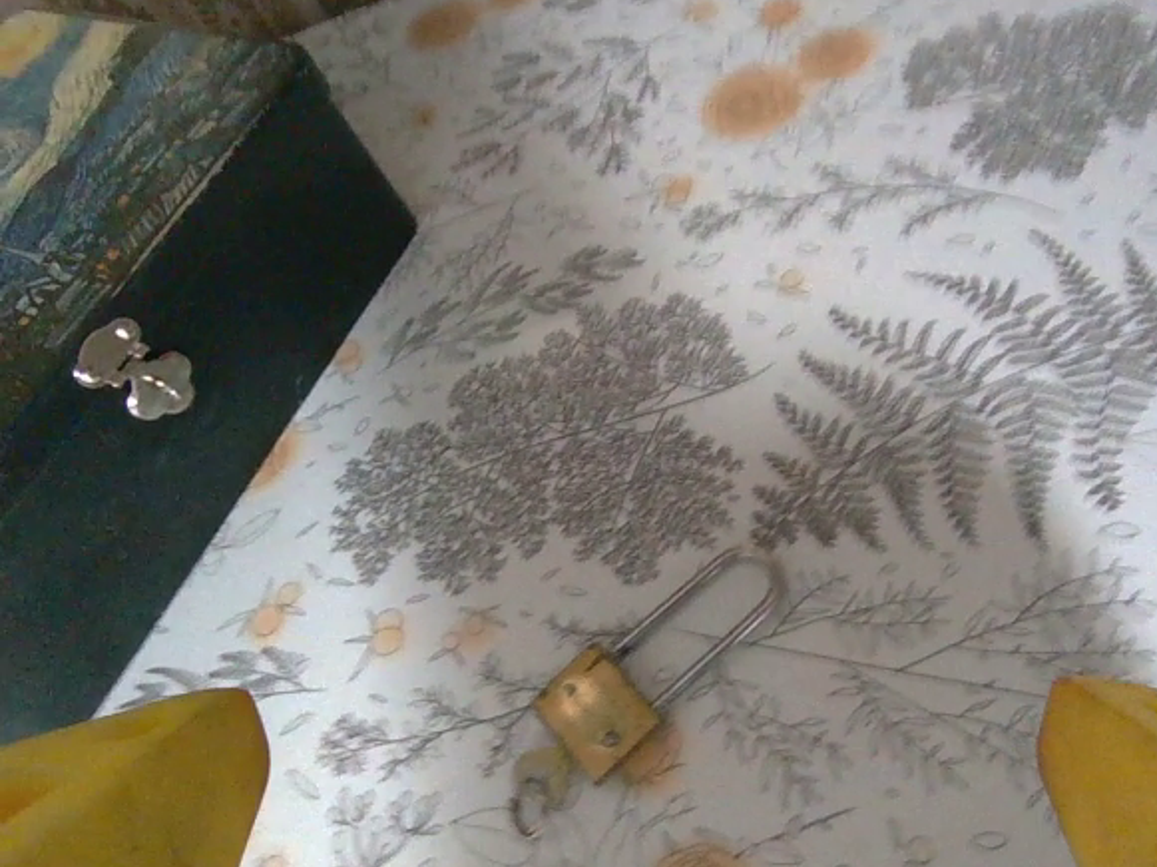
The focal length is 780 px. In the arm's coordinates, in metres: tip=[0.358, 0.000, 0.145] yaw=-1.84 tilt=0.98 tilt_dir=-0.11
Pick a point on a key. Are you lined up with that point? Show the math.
Key: pixel (530, 788)
Going straight down, the gripper lands at: (766, 802)
Error right in the picture: about -0.066 m
Error up in the picture: about 0.006 m
Picture right, in the arm's axes = (cos(yaw), sin(yaw)) = (cos(-1.84), sin(-1.84)) = (-0.266, -0.964)
Picture up, in the arm's axes = (-sin(yaw), cos(yaw)) = (0.964, -0.266)
Move = error right * picture right + error up * picture up = -0.066 * (-0.266, -0.964) + 0.006 * (0.964, -0.266) = (0.023, 0.062) m
Goal = tip + move = (0.358, 0.000) + (0.023, 0.062) = (0.381, 0.062) m
Distance to move = sqrt(0.023^2 + 0.062^2) = 0.066 m
Lined up (within 0.02 m)? 0.066 >= 0.02, so no
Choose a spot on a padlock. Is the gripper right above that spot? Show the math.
Padlock: pixel (594, 708)
Going straight down, the gripper lands at: (766, 802)
Error right in the picture: about -0.044 m
Error up in the picture: about 0.024 m
Picture right, in the arm's axes = (cos(yaw), sin(yaw)) = (cos(-1.84), sin(-1.84)) = (-0.266, -0.964)
Picture up, in the arm's axes = (-sin(yaw), cos(yaw)) = (0.964, -0.266)
Move = error right * picture right + error up * picture up = -0.044 * (-0.266, -0.964) + 0.024 * (0.964, -0.266) = (0.035, 0.036) m
Goal = tip + move = (0.358, 0.000) + (0.035, 0.036) = (0.393, 0.036) m
Distance to move = sqrt(0.035^2 + 0.036^2) = 0.050 m
Lined up (within 0.02 m)? 0.050 >= 0.02, so no
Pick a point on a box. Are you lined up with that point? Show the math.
Box: pixel (190, 349)
Going straight down, the gripper lands at: (766, 802)
Error right in the picture: about -0.169 m
Error up in the picture: about 0.135 m
Picture right, in the arm's axes = (cos(yaw), sin(yaw)) = (cos(-1.84), sin(-1.84)) = (-0.266, -0.964)
Picture up, in the arm's axes = (-sin(yaw), cos(yaw)) = (0.964, -0.266)
Move = error right * picture right + error up * picture up = -0.169 * (-0.266, -0.964) + 0.135 * (0.964, -0.266) = (0.175, 0.127) m
Goal = tip + move = (0.358, 0.000) + (0.175, 0.127) = (0.533, 0.127) m
Distance to move = sqrt(0.175^2 + 0.127^2) = 0.216 m
Lined up (within 0.02 m)? 0.216 >= 0.02, so no
